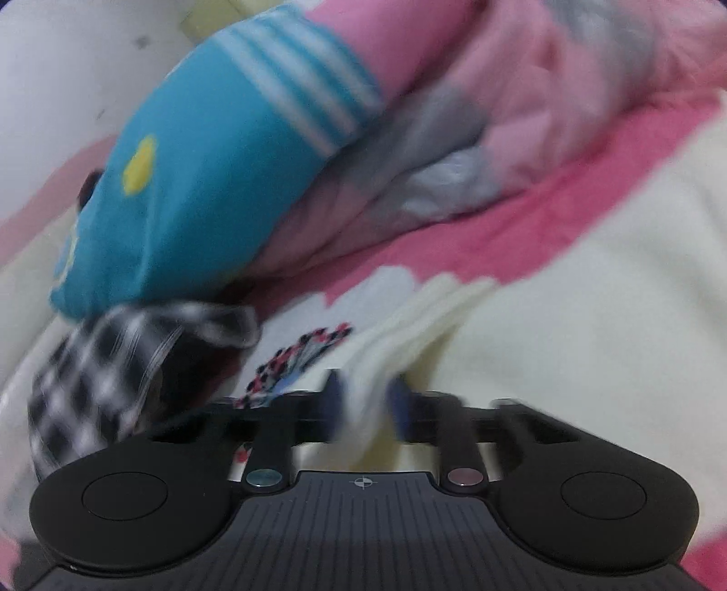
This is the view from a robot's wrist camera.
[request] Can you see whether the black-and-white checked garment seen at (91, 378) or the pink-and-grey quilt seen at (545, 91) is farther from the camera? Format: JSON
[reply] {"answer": "black-and-white checked garment"}
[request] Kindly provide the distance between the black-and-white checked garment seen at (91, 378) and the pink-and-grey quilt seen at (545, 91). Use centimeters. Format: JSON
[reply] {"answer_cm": 46.5}
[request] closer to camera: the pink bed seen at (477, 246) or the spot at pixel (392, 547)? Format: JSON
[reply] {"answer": "spot at pixel (392, 547)"}
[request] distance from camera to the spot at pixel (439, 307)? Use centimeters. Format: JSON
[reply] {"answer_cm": 17.8}
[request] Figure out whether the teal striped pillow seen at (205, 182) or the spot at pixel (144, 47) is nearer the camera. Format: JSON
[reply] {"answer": "teal striped pillow seen at (205, 182)"}
